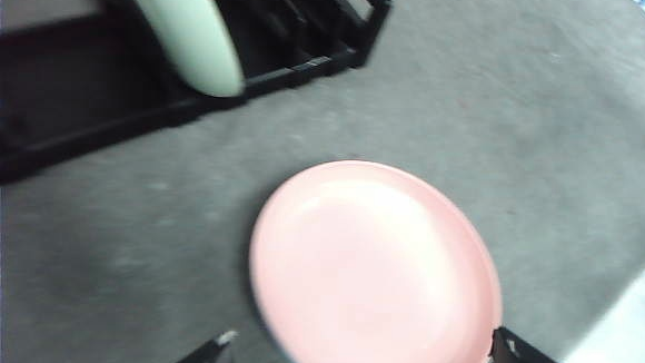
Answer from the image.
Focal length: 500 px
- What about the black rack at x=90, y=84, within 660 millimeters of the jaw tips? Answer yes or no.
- Yes
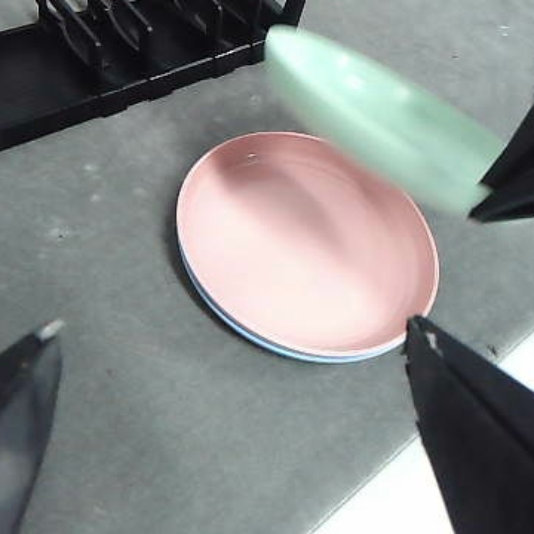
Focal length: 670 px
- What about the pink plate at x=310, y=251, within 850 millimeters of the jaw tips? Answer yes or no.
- Yes
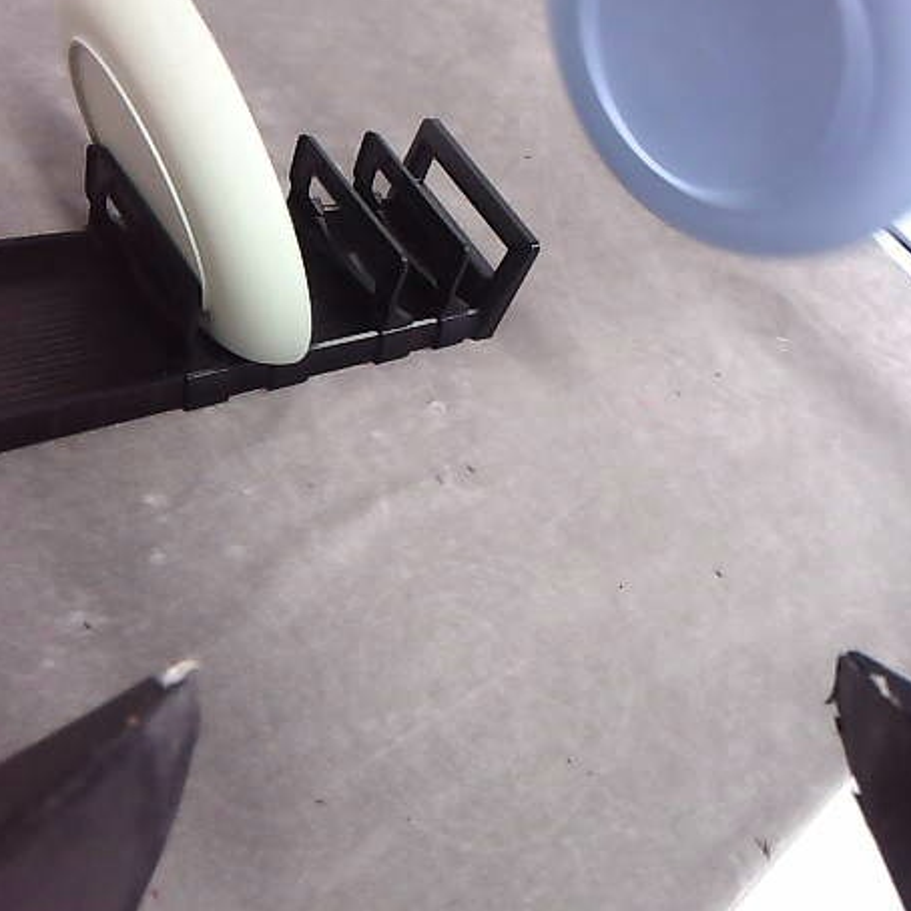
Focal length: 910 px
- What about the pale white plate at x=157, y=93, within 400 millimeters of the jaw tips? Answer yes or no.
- Yes
